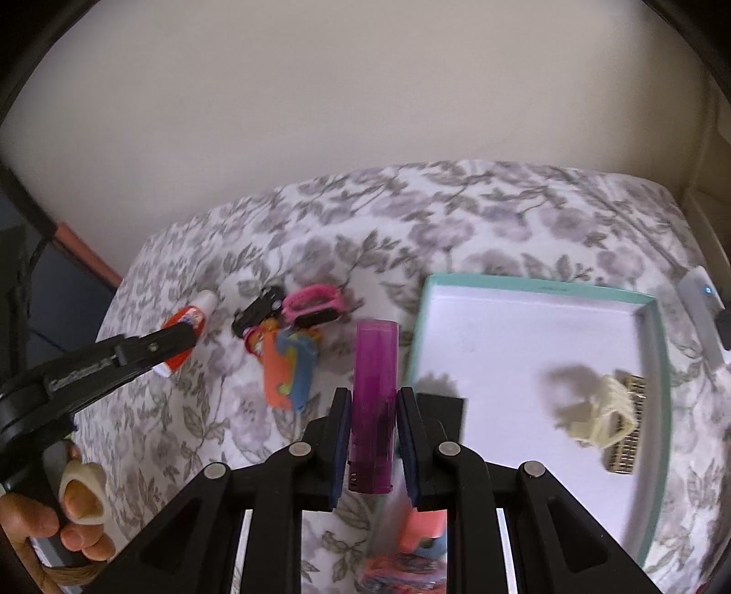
Seen from the camera, of the surface at (371,208) and the surface at (517,258) the further one is the surface at (371,208).
Seen from the camera, of the surface at (333,309) and the surface at (327,515) the further one is the surface at (333,309).
Seen from the camera, of the surface at (215,157) and the surface at (330,445) the further one is the surface at (215,157).
The scene depth at the surface at (472,162) is 33.4 centimetres.
